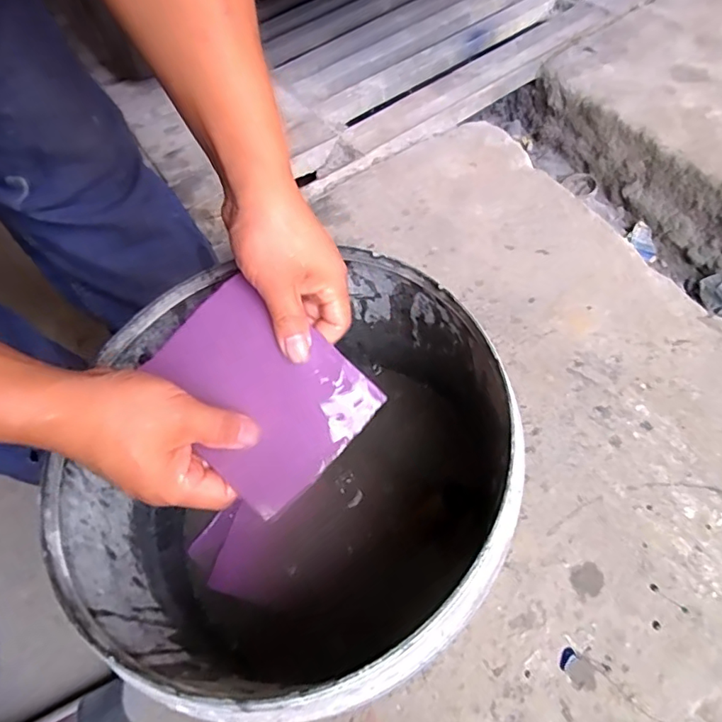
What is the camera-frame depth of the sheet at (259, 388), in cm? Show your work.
Edge pixels: (183, 323), (331, 463)
Actual span parallel to the image plane ≈ 14.0 cm
Span in the image = √((331 - 183)² + (463 - 323)²) = 204 px
Focal length ≈ 510 px
Distance from the camera = focal length × actual span / span in the image = 510 × 14.0 / 204 = 35.0 cm
